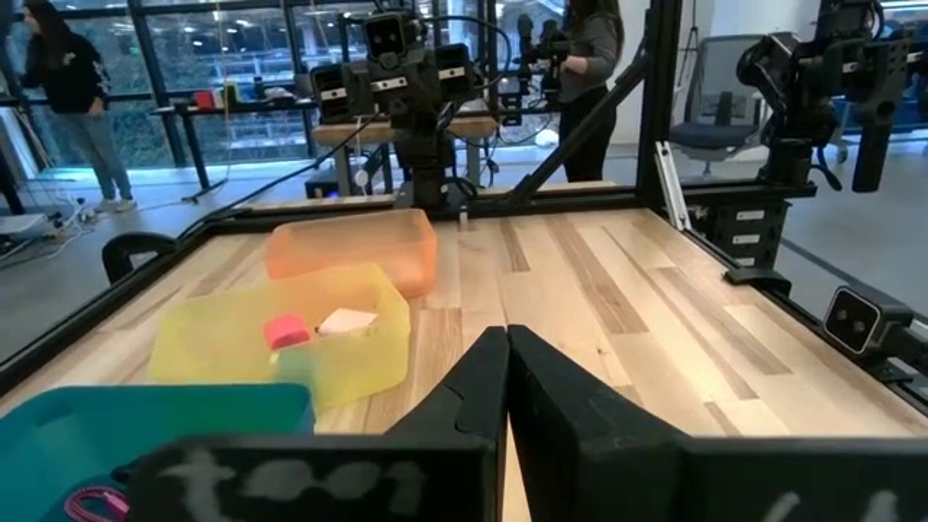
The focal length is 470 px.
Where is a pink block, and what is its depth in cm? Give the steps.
Position in the image: (284, 328)
Endpoints: (266, 336), (305, 325)
Size in pixels = √((305 − 266)² + (336 − 325)²) = 41 px
Actual size ≈ 3.4 cm
Distance = focal length × actual size / size in pixels = 470 × 3.4 / 41 = 39.0 cm
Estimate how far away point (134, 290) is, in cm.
58.5
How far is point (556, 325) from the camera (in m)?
0.469
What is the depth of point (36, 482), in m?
0.289
